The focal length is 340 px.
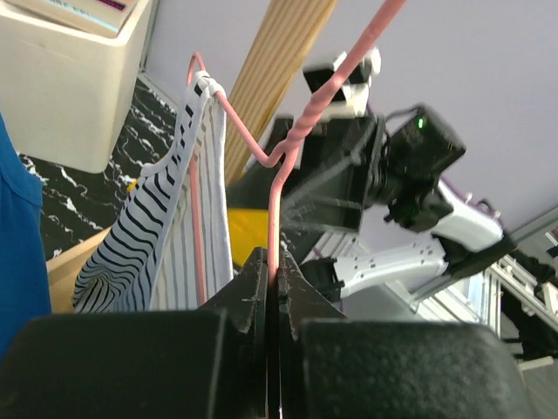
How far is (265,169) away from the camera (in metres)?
0.33

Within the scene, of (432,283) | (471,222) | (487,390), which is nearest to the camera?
(487,390)

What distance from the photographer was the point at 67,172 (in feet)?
2.13

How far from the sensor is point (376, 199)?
0.37m

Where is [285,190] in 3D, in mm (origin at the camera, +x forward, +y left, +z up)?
(347, -5, 22)

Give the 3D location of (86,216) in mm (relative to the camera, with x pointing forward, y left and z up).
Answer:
(613, 351, -8)

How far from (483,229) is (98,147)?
676mm

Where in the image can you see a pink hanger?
(274, 209)

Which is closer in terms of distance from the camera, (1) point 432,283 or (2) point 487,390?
(2) point 487,390

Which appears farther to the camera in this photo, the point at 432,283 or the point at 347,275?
the point at 432,283

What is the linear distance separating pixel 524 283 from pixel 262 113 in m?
1.32

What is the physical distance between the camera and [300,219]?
0.26 metres

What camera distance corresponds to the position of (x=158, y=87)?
3.170 feet

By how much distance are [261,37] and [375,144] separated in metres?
0.14

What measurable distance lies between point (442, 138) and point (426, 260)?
0.33 metres

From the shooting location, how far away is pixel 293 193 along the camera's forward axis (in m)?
0.26

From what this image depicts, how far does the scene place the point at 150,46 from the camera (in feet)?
3.16

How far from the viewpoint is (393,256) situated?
1.982 ft
